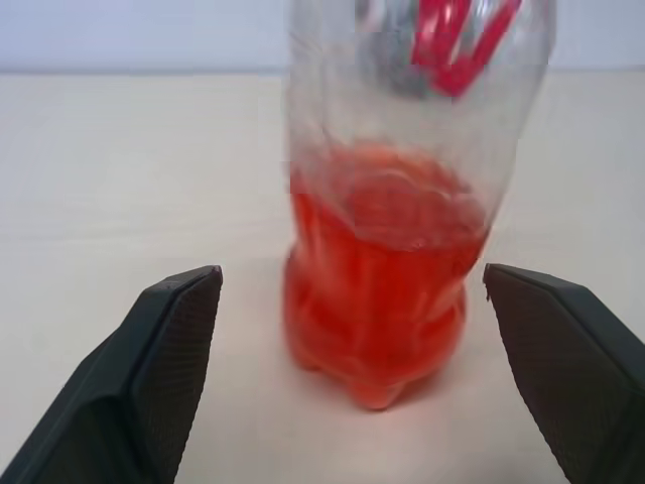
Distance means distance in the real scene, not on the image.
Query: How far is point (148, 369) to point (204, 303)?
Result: 2.8 centimeters.
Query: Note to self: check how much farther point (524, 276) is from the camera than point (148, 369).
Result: 2.5 centimeters.
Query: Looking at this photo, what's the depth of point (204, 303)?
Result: 8.7 centimeters.
